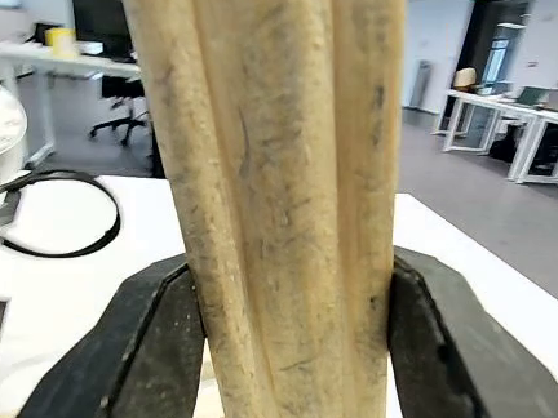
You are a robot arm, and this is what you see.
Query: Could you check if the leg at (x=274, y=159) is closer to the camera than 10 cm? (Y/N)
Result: Y
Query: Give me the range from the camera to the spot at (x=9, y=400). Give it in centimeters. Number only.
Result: 25.4
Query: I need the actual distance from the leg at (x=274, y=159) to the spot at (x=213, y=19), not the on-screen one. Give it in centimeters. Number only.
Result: 2.5
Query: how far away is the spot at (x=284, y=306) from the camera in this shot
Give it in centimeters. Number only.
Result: 8.1
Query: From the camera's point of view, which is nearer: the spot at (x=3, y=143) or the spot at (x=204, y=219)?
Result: spot at (x=204, y=219)
